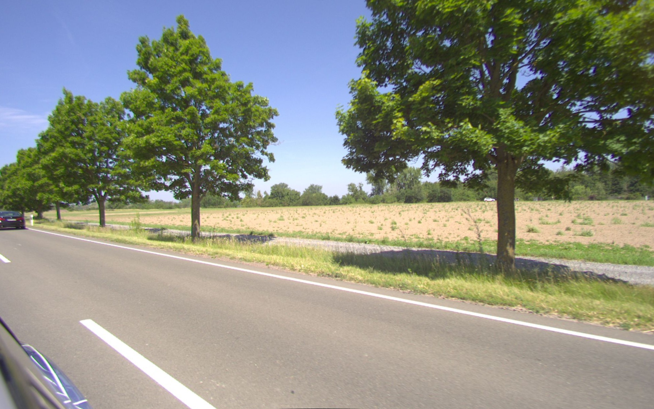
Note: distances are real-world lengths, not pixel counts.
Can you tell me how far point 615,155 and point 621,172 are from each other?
250 cm

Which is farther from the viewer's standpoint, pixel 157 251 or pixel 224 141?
pixel 224 141

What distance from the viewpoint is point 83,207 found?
27435 millimetres

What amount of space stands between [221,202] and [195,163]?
2.48 meters

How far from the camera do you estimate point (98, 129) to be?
85.8 feet

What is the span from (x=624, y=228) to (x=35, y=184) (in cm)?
5571

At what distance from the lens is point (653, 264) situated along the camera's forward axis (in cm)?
1139

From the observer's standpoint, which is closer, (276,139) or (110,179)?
(276,139)

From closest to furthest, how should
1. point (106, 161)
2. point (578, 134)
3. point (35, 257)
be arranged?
point (578, 134)
point (35, 257)
point (106, 161)

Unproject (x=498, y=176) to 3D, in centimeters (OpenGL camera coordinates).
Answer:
(420, 63, -809)

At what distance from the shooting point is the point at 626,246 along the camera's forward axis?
15170 millimetres

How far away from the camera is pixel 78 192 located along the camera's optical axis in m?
25.7

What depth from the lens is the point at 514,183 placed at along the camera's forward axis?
31.2 feet

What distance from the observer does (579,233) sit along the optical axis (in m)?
20.6

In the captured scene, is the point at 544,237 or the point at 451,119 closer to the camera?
the point at 451,119

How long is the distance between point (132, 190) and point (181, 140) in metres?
15.7

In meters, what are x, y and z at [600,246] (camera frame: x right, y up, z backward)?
(12.97, -1.96, -15.82)

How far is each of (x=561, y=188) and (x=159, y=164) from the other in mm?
14169

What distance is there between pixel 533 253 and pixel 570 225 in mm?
17875

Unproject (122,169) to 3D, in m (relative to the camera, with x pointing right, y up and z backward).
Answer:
(-16.04, 2.64, -27.31)

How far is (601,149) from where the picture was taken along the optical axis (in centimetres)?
596

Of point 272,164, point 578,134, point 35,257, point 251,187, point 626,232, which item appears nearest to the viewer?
point 578,134

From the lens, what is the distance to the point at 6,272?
837cm
